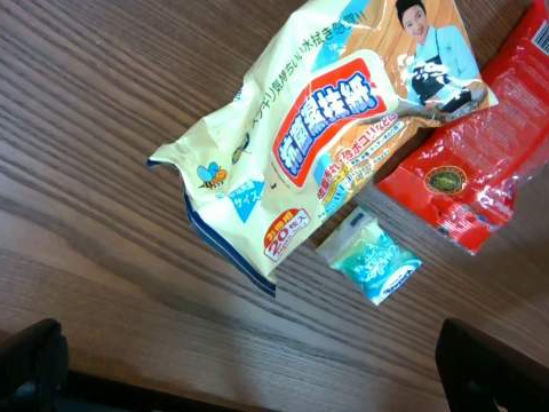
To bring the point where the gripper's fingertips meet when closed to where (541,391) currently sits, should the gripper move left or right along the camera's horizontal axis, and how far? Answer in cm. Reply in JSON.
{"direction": "right", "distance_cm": 5.1}

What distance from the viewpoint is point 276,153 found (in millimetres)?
214

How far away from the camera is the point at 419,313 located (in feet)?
1.210

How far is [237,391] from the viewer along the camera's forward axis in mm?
340

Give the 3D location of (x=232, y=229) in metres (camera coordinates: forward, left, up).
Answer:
(0.221, 0.025, -0.014)

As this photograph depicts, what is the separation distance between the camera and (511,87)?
26.0cm

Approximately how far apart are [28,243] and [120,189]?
7.0 cm

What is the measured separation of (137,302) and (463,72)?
0.875ft

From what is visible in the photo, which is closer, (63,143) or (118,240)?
(63,143)

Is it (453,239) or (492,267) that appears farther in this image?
(492,267)

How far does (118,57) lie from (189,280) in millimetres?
161

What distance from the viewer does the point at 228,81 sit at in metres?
0.230

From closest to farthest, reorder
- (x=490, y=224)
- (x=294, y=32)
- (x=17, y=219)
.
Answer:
(x=294, y=32) < (x=17, y=219) < (x=490, y=224)

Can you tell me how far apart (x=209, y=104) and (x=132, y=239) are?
107 millimetres

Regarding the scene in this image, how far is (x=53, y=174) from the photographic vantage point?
8.67 inches

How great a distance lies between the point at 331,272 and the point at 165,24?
0.222 metres

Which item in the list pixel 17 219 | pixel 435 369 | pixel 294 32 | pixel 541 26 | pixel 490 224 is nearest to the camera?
pixel 294 32

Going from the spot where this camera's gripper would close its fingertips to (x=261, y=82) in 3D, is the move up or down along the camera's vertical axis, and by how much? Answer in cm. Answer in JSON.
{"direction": "up", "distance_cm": 10.0}

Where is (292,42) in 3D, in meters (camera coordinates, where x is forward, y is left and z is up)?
(0.202, -0.009, 0.089)

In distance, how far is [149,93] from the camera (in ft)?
0.717

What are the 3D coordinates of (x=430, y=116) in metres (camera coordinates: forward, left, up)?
(0.242, -0.099, 0.057)

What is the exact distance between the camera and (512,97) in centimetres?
26.1

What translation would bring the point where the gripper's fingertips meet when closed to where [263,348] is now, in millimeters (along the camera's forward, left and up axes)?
(233, 3, -92)

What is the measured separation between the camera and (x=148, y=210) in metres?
0.247

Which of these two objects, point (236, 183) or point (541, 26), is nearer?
point (236, 183)

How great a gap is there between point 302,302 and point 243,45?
208mm

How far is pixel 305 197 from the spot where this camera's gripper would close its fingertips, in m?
0.153
